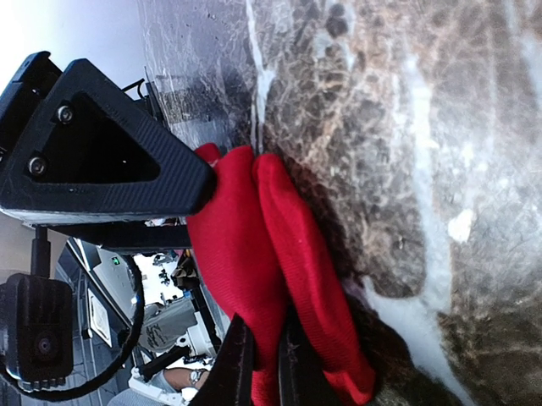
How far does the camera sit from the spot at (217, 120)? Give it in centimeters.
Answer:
12cm
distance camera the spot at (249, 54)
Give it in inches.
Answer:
3in
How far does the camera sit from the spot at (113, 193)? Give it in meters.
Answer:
0.08m
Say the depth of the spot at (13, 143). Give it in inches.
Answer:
3in
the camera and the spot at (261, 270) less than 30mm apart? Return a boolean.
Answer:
false
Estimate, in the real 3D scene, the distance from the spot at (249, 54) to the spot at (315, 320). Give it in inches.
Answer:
3in
